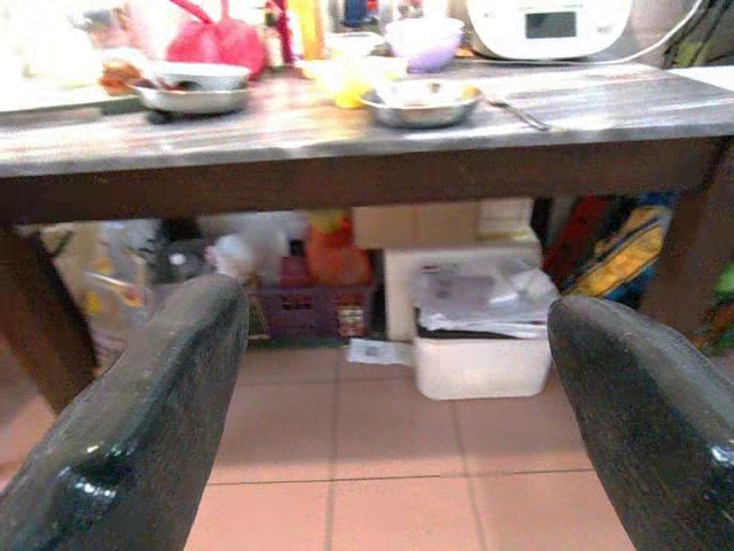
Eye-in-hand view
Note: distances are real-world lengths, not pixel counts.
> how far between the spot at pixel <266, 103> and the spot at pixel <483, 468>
32.0 in
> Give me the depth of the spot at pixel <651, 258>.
35.6 in
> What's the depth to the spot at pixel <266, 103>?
27.7 in
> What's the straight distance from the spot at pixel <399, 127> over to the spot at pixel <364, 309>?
29.1 in
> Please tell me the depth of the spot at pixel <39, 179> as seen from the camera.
22.3 in
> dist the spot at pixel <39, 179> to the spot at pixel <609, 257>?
39.9 in
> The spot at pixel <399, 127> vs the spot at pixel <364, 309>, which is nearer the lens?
the spot at pixel <399, 127>
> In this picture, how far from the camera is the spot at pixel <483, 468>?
37.4 in
